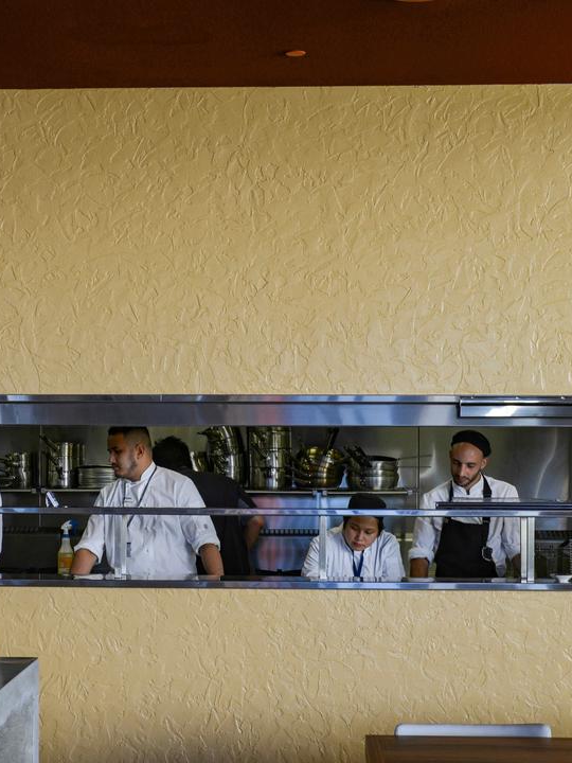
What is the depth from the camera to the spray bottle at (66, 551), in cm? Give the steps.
Edges: (69, 520), (62, 576)
Physical size across the view: about 21.3 cm
Apparent size = sqrt((69 - 62)^2 + (576 - 520)^2) = 56 px
Focal length: about 1180 px
Depth = focal length * physical size / apparent size = 1180 * 21.3 / 56 = 448.8 cm
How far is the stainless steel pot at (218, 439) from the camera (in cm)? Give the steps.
Edges: (199, 433), (239, 431)
Physical size across the view: about 19.2 cm
Apparent size = sqrt((239 - 199)^2 + (433 - 431)^2) = 40 px
Depth = focal length * physical size / apparent size = 1180 * 19.2 / 40 = 566.4 cm
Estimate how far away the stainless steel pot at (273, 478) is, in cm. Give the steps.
Edges: (249, 478), (291, 478)
Physical size across the view: about 20.0 cm
Apparent size = 291 - 249 = 42 px
Depth = focal length * physical size / apparent size = 1180 * 20.0 / 42 = 561.9 cm
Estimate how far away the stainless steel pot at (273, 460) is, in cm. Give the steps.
Edges: (249, 459), (292, 458)
Physical size across the view: about 19.9 cm
Apparent size = sqrt((292 - 249)^2 + (459 - 458)^2) = 43 px
Depth = focal length * physical size / apparent size = 1180 * 19.9 / 43 = 546.1 cm
